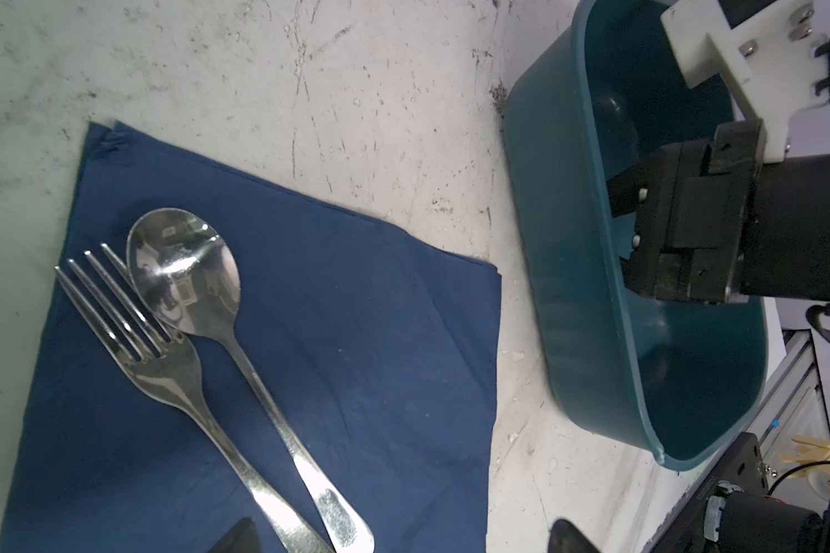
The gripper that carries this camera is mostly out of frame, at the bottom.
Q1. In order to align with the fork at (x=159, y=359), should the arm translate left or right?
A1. left

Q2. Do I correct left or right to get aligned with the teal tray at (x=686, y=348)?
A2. right

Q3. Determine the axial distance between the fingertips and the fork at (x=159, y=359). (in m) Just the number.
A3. 0.064

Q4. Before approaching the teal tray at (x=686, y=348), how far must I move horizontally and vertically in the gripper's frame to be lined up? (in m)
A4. 0.219 right, then 0.056 down

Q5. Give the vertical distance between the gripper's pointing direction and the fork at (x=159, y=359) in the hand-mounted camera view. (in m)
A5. 0.013 up

